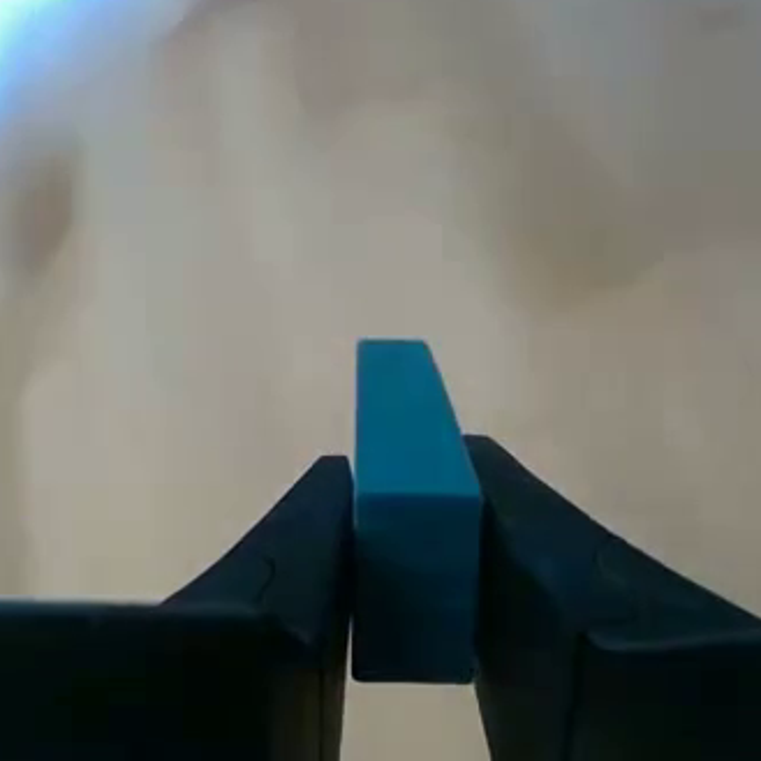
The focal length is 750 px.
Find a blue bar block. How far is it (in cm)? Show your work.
Pixel: (419, 503)
Endpoints: (356, 511), (481, 512)
Size in pixels = sqrt((481 - 356)**2 + (512 - 511)**2) = 125 px
Actual size ~ 1.4 cm
Depth = focal length * actual size / size in pixels = 750 * 1.4 / 125 = 8.4 cm
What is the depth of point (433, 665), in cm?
8.5
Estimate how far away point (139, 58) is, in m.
0.416
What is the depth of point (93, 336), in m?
0.363
